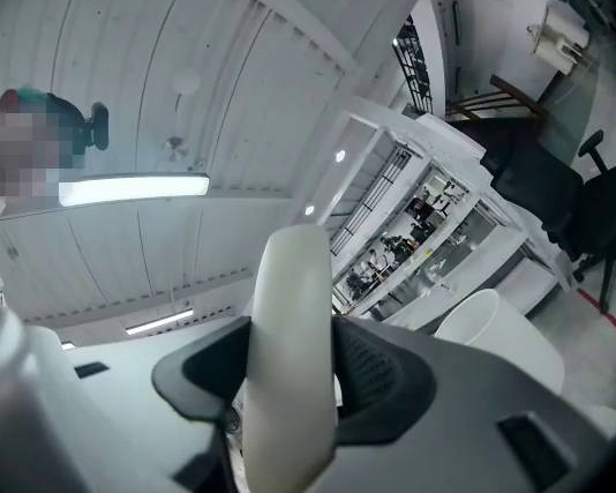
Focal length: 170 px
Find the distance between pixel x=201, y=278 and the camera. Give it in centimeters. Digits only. 273.3
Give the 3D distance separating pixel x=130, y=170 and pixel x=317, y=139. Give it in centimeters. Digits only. 210.2
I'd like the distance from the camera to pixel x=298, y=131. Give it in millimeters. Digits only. 1886
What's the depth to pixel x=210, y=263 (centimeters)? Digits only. 262.1
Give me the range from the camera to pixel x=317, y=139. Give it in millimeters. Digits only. 2024
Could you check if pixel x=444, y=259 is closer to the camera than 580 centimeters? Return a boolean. True
